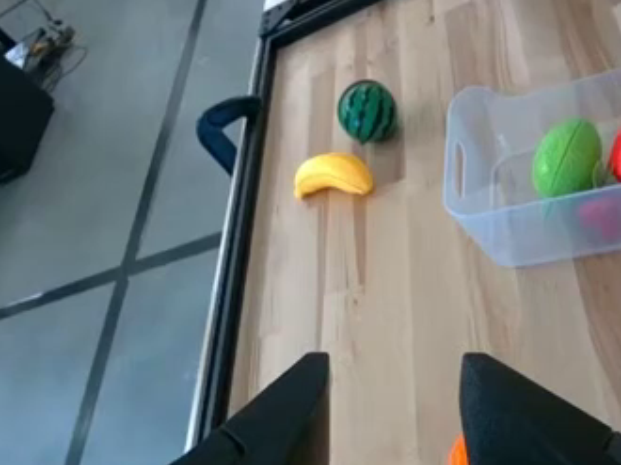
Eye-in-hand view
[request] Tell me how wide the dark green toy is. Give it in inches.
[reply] 2.3 inches
